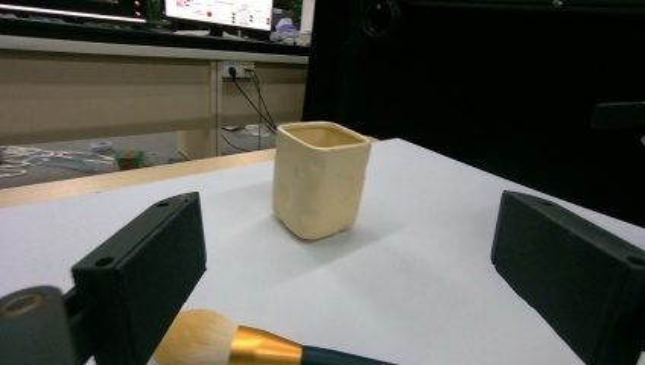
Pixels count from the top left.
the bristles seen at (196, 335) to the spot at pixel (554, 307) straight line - 8.1 inches
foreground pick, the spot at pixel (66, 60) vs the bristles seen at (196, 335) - the bristles seen at (196, 335)
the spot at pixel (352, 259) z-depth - 13.6 inches
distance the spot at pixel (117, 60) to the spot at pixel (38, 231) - 51.9 inches
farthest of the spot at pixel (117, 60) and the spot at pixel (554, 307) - the spot at pixel (117, 60)
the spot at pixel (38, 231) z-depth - 12.4 inches
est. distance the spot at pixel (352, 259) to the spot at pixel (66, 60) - 57.6 inches
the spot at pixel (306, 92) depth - 59.3 inches
